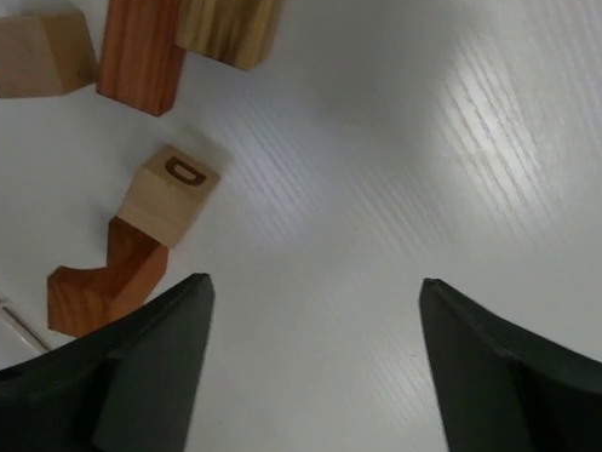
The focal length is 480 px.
camera proximity the point at x=104, y=378 vs the point at x=5, y=171 = point at x=104, y=378
camera proximity the point at x=10, y=93 vs the point at x=57, y=356 = point at x=57, y=356
camera proximity the point at x=125, y=405 vs the point at x=303, y=108 = point at x=125, y=405
the point at x=271, y=41 depth value (metres) = 0.192
the point at x=271, y=41 to the point at x=104, y=378 straight line (metres) = 0.153
the point at x=125, y=405 → the point at x=303, y=108 length (metres) = 0.150
